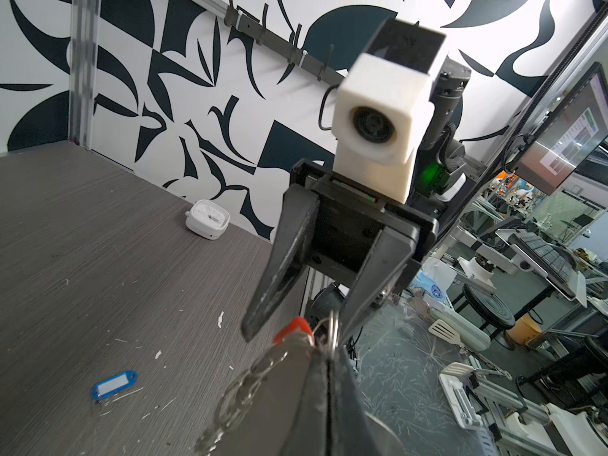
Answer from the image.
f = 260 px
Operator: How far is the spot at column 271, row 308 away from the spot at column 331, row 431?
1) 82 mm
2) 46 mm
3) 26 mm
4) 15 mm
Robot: 1
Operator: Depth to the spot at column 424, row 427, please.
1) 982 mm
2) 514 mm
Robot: 2
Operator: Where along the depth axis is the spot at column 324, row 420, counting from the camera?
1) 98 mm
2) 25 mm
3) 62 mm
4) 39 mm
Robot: 3
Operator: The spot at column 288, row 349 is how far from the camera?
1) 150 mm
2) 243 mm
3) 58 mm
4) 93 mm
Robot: 4
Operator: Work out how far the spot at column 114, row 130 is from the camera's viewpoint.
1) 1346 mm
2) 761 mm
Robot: 2
